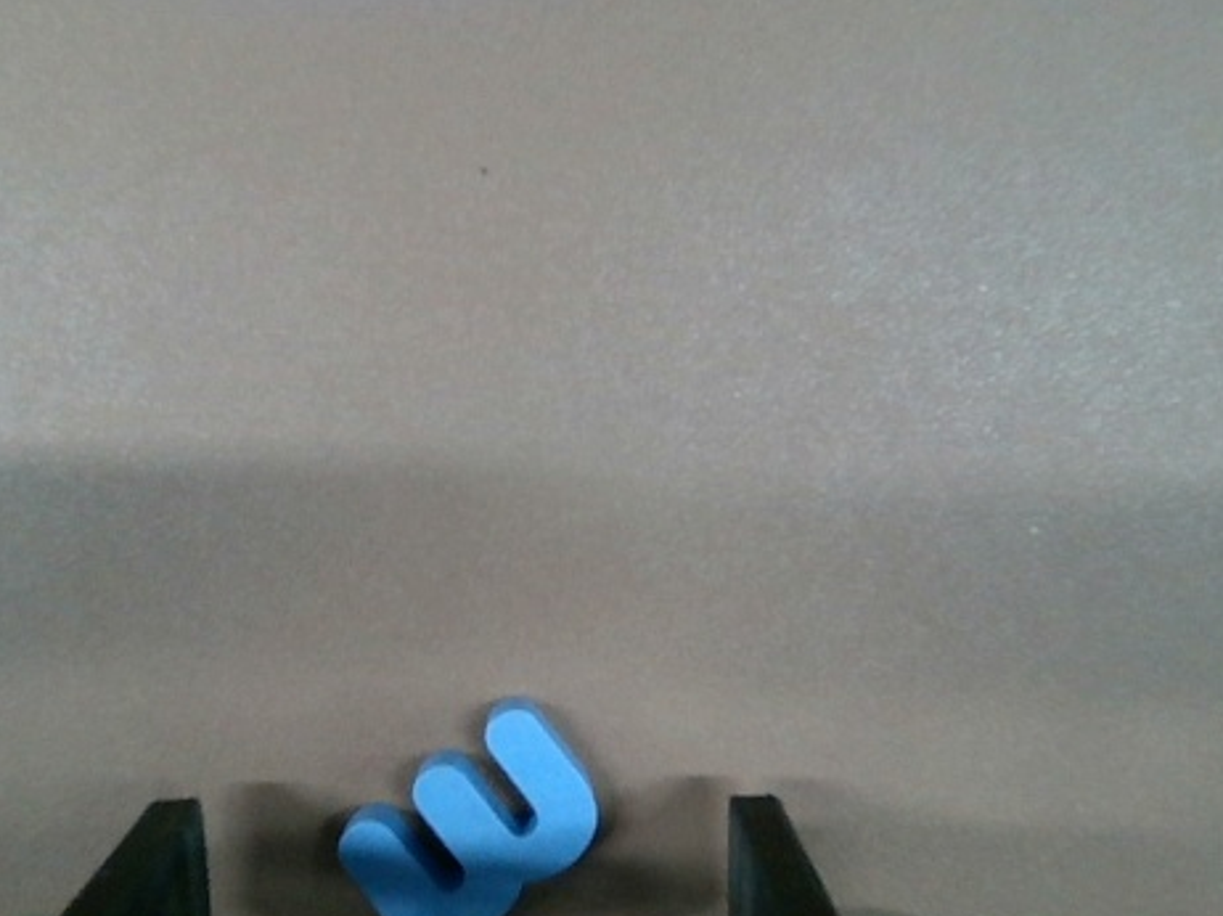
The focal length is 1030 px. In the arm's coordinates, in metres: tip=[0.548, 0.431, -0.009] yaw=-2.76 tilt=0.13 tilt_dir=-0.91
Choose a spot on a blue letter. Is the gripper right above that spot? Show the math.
Blue letter: pixel (469, 832)
Going straight down, the gripper lands at: (467, 821)
Offset right in the image ≈ 0.001 m
Offset up in the image ≈ 0.002 m
Image right, in the arm's axes = (cos(yaw), sin(yaw)) = (cos(-2.76), sin(-2.76)) = (-0.928, -0.372)
Image up, in the arm's axes = (-sin(yaw), cos(yaw)) = (0.372, -0.928)
Move = offset right * image right + offset up * image up = 0.001 * (-0.928, -0.372) + 0.002 * (0.372, -0.928) = (0.000, -0.002) m
Target = tip + move = (0.548, 0.431) + (0.000, -0.002) = (0.548, 0.429) m
Distance to move = sqrt(0.000^2 + (-0.002)^2) = 0.002 m
Lined up (within 0.02 m)? 0.002 < 0.02, so yes
